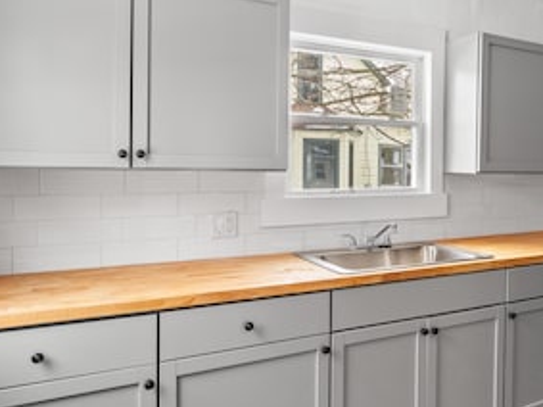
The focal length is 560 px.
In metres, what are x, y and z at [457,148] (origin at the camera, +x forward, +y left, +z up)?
(2.95, -1.03, 0.30)

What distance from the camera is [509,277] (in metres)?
2.46

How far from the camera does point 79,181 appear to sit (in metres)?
2.38

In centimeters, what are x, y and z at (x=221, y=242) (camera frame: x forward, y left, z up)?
(260, 20, -17)

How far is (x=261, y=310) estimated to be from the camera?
2027 mm

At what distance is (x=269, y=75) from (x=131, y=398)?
1264mm

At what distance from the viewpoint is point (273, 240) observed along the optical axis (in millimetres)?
2699

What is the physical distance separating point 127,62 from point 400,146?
1582 mm

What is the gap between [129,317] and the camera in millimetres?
1872

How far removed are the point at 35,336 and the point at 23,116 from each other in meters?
0.71

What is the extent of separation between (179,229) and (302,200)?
59 centimetres

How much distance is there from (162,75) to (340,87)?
1.09 meters

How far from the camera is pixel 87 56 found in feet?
6.68

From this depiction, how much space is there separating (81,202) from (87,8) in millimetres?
759

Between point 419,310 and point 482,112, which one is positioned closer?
point 419,310

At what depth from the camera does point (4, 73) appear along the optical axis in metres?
1.96

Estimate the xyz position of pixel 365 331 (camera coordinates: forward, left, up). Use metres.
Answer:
(2.19, -0.38, -0.50)

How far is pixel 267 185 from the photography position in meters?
2.66

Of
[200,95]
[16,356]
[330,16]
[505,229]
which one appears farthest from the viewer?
[505,229]

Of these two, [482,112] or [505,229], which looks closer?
[482,112]

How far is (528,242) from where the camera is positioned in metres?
2.93

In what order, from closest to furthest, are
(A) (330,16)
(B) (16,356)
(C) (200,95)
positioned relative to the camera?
1. (B) (16,356)
2. (C) (200,95)
3. (A) (330,16)
